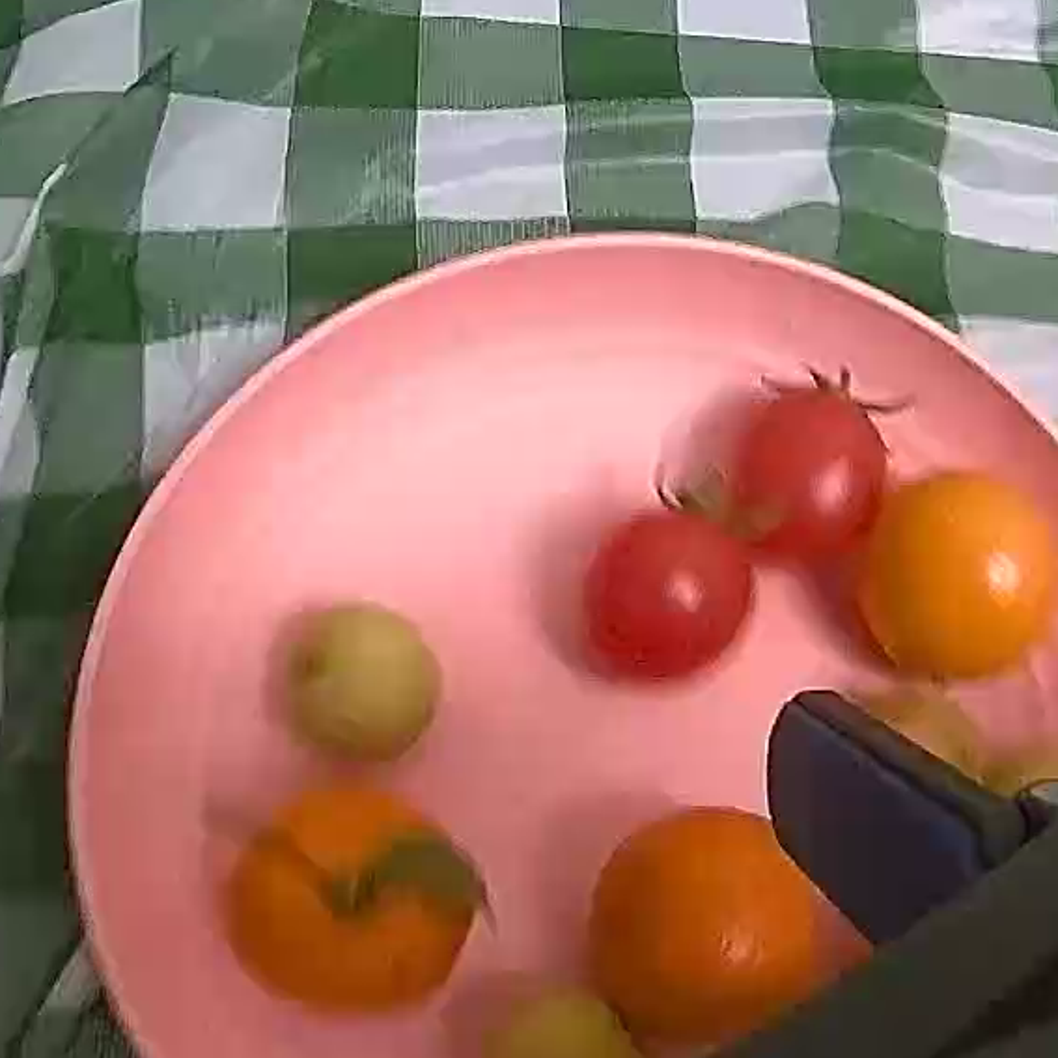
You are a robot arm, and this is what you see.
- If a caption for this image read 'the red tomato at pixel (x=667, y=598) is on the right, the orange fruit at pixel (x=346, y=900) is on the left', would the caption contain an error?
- no
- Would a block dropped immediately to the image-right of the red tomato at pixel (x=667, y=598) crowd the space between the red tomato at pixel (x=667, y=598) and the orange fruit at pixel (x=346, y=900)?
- no
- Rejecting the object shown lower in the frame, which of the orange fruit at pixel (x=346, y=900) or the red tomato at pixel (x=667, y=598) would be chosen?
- the red tomato
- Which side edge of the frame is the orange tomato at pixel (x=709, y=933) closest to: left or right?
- right
